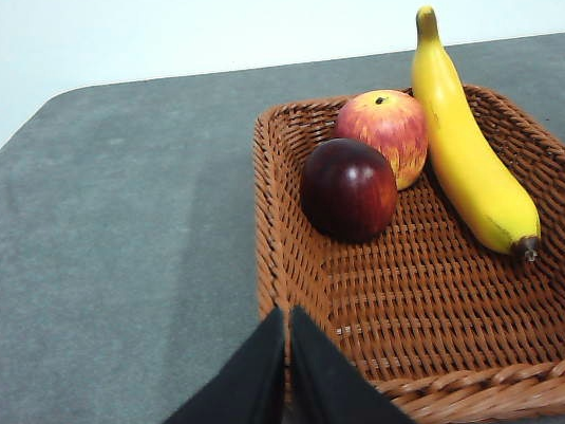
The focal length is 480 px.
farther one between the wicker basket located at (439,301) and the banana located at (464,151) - the banana
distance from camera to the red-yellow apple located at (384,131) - 12.9 in
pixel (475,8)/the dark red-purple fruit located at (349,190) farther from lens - pixel (475,8)
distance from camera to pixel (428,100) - 13.7 in
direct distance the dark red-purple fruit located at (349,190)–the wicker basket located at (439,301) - 3.3 in
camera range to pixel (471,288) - 10.9 in
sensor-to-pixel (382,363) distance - 9.5 in
